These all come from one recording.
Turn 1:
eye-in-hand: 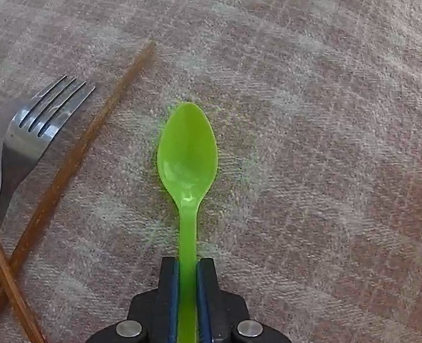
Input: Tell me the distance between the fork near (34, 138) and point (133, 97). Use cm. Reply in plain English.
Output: The segment joining the fork near (34, 138) and point (133, 97) has a length of 4.9 centimetres.
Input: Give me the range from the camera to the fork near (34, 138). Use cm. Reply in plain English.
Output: The fork near (34, 138) has a depth from the camera of 12.2 centimetres.
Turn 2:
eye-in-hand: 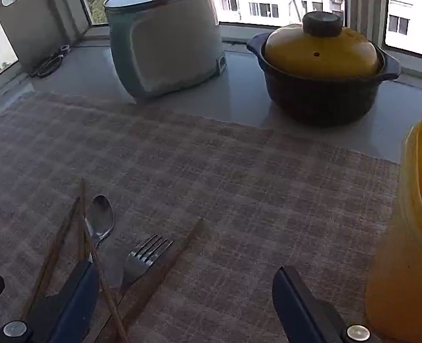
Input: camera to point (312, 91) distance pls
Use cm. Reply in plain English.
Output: Point (312, 91) lies at roughly 33.5 centimetres from the camera.
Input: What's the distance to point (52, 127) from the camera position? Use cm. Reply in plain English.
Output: The camera sees point (52, 127) at a depth of 47.5 centimetres.
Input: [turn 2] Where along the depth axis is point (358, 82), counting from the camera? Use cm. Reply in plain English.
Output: The estimated depth of point (358, 82) from the camera is 31.2 centimetres.
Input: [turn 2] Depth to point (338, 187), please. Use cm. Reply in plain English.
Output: In camera coordinates, point (338, 187) has a depth of 31.4 centimetres.
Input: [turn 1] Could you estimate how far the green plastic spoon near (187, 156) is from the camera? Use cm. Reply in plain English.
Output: Looking through the camera, the green plastic spoon near (187, 156) is about 13.0 centimetres away.
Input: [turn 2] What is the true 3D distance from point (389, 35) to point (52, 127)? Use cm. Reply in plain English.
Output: A straight line from point (389, 35) to point (52, 127) would be 58.7 centimetres long.
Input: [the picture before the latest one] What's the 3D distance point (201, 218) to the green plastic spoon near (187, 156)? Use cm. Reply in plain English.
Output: The actual distance between point (201, 218) and the green plastic spoon near (187, 156) is close to 2.6 centimetres.
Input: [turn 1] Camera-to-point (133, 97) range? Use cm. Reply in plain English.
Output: Point (133, 97) lies at roughly 14.3 centimetres from the camera.
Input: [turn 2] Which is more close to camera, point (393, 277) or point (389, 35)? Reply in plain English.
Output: Of point (393, 277) and point (389, 35), nearest the camera position is point (393, 277).
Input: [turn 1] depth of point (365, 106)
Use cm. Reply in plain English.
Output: The distance from the camera to point (365, 106) is 14.7 centimetres.
